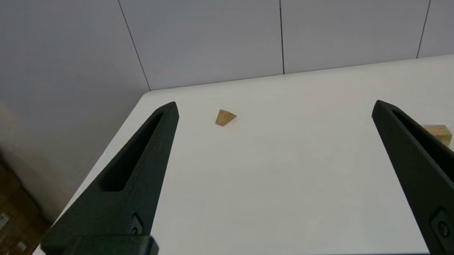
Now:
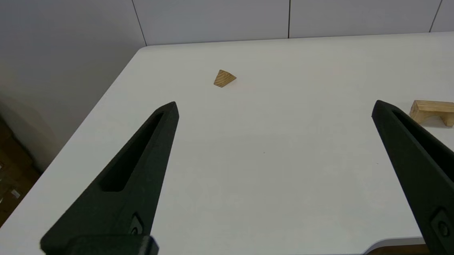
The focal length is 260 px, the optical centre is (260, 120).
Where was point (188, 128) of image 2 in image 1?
[192, 168]
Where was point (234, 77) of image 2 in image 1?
[234, 115]
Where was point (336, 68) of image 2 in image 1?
[331, 99]
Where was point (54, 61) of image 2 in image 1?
[63, 111]
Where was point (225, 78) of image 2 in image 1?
[225, 117]
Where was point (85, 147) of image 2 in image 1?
hidden
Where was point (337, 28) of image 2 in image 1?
[329, 61]
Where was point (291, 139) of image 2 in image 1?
[292, 172]
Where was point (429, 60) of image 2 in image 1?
[419, 85]
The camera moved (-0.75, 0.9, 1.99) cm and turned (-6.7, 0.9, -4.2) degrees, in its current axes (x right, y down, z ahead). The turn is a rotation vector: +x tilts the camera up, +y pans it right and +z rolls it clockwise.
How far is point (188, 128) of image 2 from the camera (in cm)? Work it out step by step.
In image 1: (192, 168)
Lens distortion: small
Corrected for the turn = (192, 168) rotated by (6.7, -0.9, 4.2) degrees = (186, 132)
Disparity in y = 132 - 128 = 4 px, too small to triangulate
Depth ≈ 43.6 cm
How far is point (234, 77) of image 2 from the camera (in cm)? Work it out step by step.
In image 1: (234, 115)
Lens distortion: small
Corrected for the turn = (234, 115) rotated by (6.7, -0.9, 4.2) degrees = (231, 82)
Disparity in y = 82 - 77 = 5 px, too small to triangulate
Depth ≈ 55.5 cm
